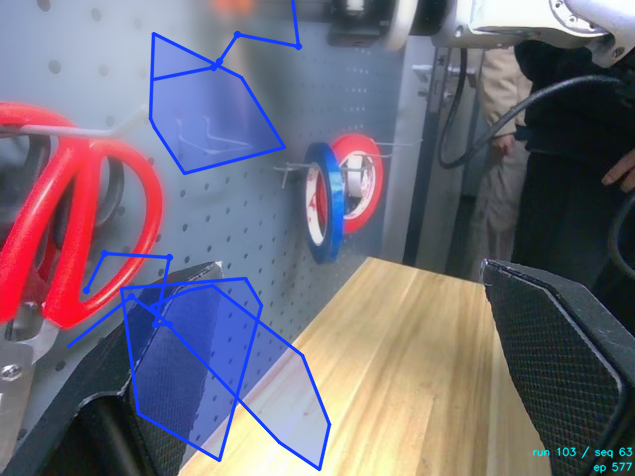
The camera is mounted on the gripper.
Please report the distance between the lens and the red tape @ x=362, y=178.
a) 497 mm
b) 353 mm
a
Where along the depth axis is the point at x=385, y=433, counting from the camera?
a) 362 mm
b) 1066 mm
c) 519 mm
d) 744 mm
a
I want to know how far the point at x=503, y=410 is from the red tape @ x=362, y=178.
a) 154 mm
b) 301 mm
b
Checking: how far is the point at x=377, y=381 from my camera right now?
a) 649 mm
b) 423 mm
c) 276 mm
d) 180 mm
b
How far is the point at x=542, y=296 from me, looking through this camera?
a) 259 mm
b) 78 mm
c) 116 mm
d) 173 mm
b
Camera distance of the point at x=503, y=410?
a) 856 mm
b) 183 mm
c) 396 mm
c
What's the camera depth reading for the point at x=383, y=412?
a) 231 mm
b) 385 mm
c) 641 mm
b
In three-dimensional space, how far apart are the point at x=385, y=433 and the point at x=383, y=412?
25 mm
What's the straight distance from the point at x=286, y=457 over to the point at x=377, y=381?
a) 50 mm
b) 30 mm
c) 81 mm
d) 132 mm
d
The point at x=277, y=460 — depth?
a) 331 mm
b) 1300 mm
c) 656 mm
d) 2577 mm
a
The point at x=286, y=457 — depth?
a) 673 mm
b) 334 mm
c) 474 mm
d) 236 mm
b
